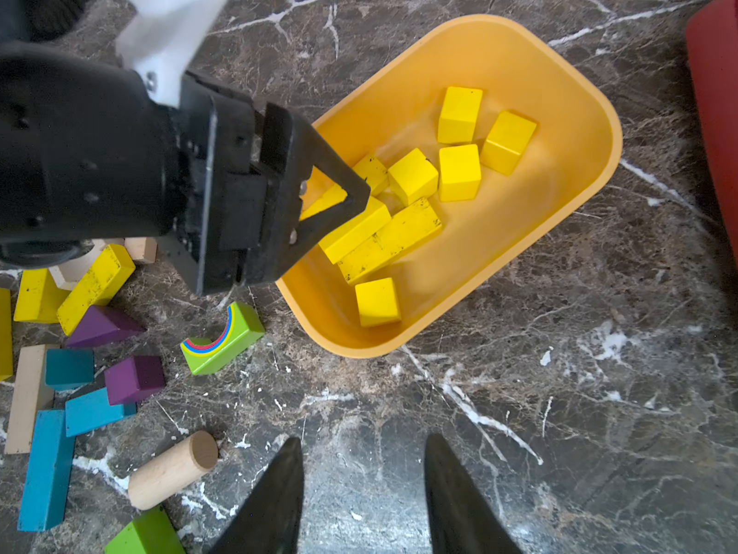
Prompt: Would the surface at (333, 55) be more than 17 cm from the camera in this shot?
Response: yep

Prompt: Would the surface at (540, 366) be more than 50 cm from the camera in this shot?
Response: nope

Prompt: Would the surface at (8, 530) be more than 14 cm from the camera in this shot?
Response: yep

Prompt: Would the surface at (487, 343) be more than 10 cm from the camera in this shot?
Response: yep

